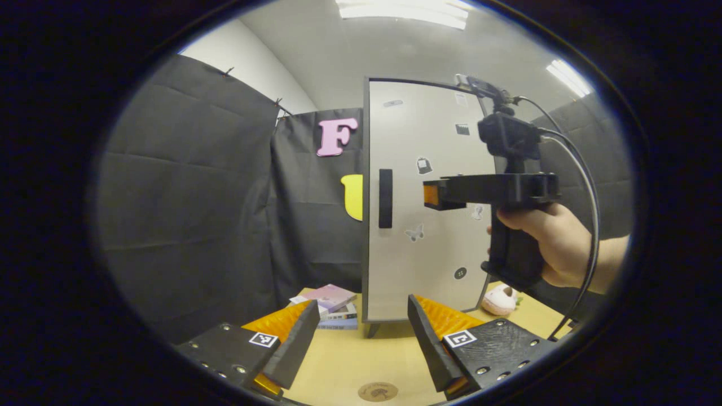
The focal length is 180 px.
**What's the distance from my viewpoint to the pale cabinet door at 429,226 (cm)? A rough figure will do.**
Its depth is about 45 centimetres.

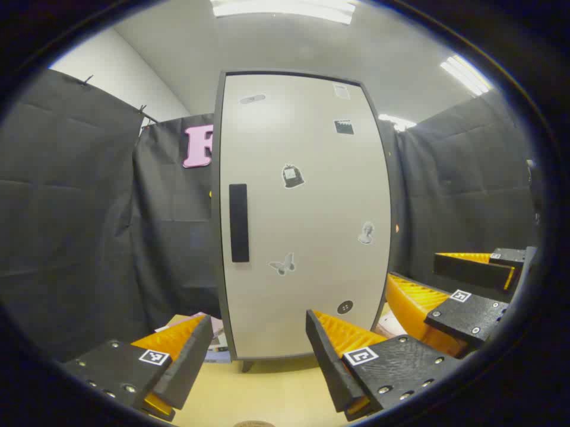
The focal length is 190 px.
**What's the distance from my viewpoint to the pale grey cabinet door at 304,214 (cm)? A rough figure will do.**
Its depth is about 38 centimetres.

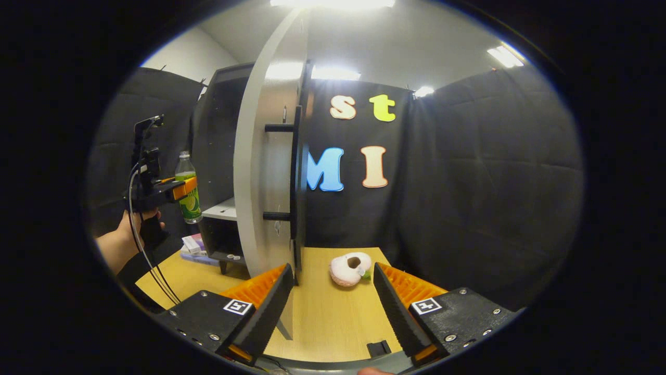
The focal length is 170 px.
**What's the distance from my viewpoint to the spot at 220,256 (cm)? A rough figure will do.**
Its depth is about 45 centimetres.

